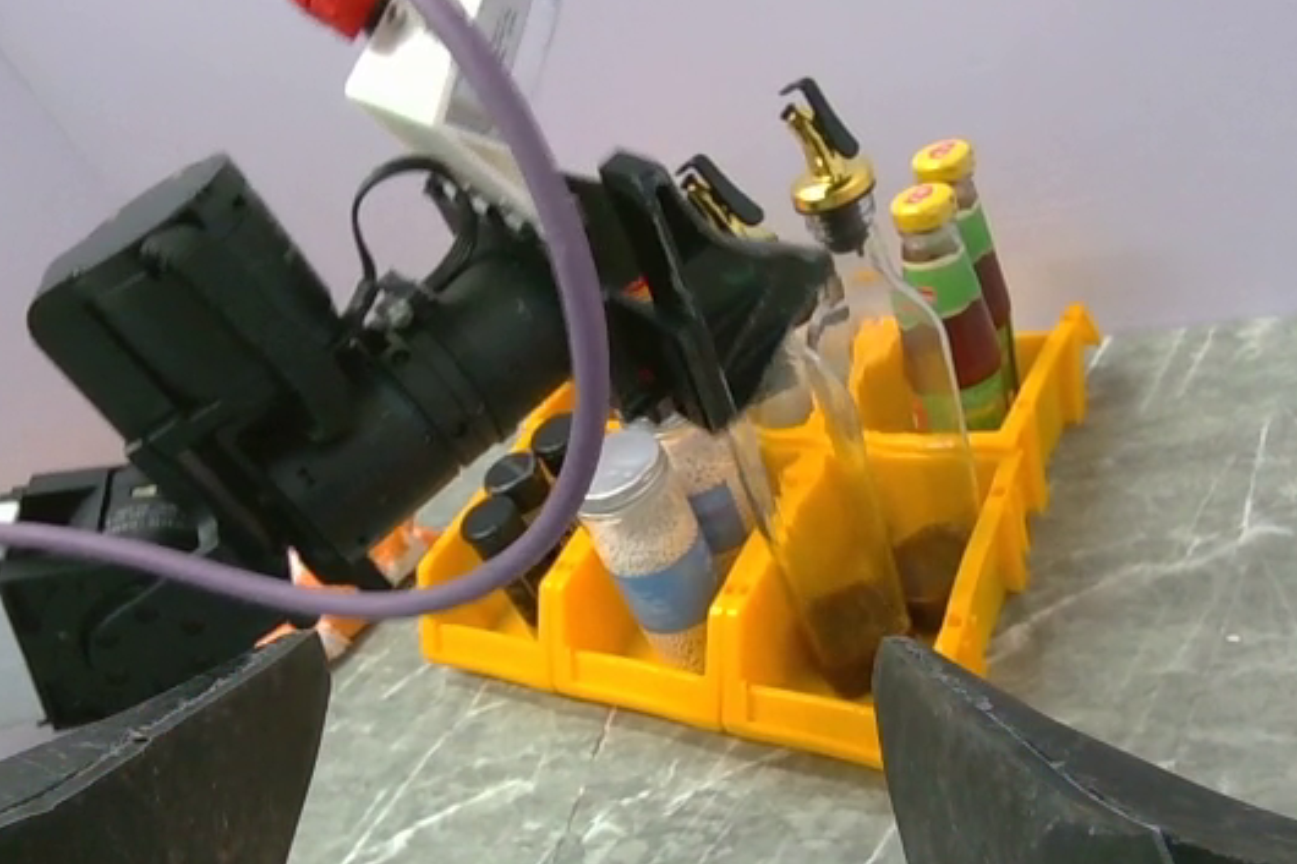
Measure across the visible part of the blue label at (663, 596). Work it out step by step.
True size ≈ 5.3 cm
Opposite edges: (632, 611), (716, 572)
Apparent size = √((716 - 632)² + (611 - 572)²) = 93 px
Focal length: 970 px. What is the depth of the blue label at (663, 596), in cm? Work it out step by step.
Depth = focal length × true size / apparent size = 970 × 5.3 / 93 = 55.3 cm
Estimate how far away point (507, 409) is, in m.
0.30
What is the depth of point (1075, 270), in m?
0.65
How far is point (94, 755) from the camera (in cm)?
9.5
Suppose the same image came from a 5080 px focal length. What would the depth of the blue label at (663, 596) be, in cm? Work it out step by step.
Depth = focal length × true size / apparent size = 5080 × 5.3 / 93 = 289.5 cm
